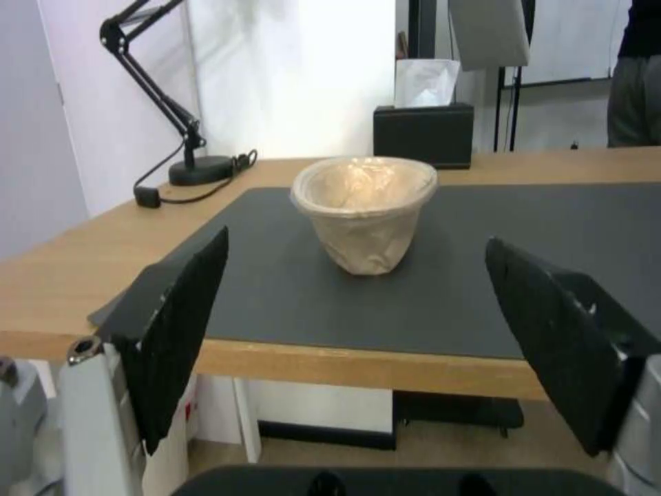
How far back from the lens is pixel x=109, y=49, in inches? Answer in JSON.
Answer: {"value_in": 27}
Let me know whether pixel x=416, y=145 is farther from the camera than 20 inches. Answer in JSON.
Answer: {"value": true}
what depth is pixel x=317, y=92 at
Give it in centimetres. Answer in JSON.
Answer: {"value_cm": 85}
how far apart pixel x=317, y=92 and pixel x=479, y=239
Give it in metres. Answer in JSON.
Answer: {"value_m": 0.58}
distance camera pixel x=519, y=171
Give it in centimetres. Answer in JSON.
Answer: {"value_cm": 63}
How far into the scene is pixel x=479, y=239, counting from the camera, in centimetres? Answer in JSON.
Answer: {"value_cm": 40}
